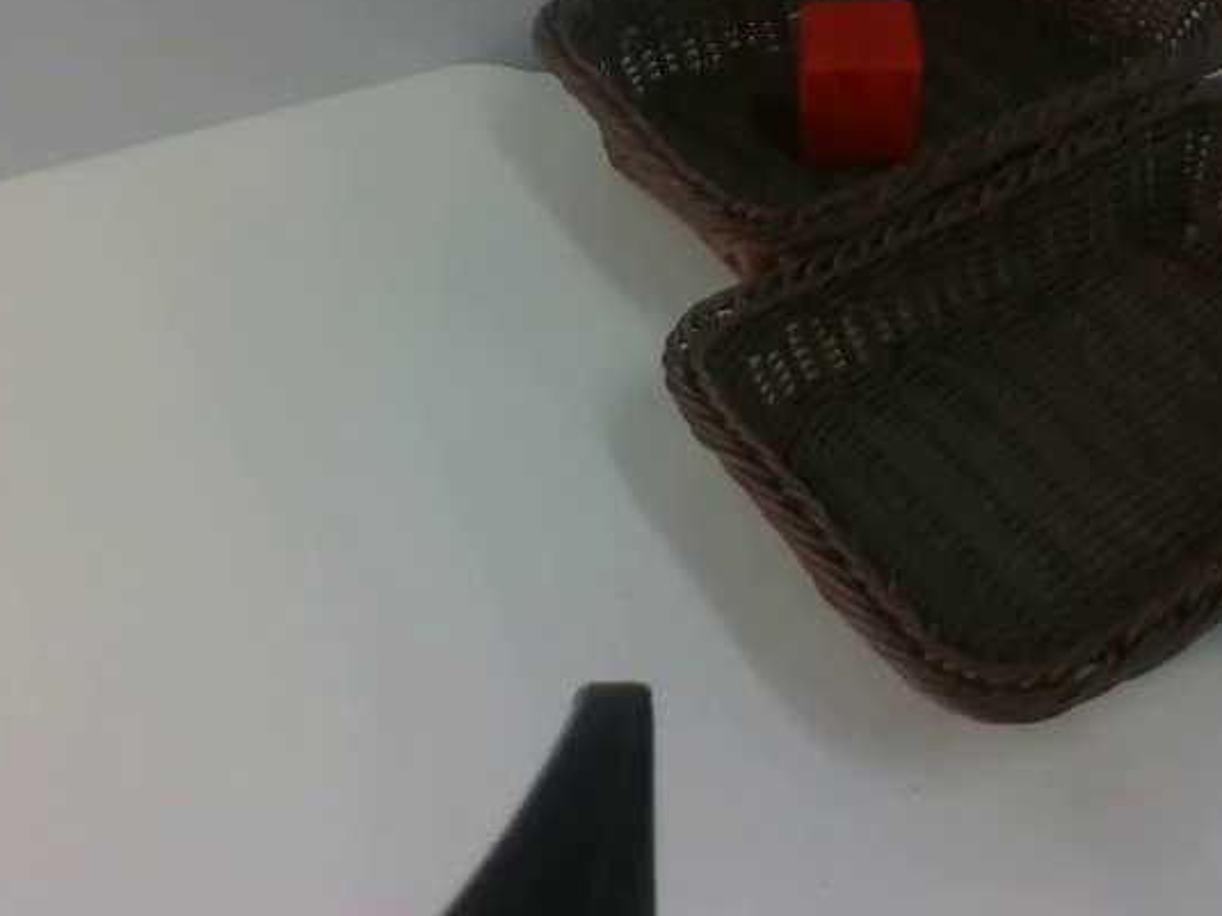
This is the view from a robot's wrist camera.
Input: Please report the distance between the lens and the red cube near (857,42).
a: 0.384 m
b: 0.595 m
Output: b
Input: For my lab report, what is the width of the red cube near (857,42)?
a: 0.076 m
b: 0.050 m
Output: b
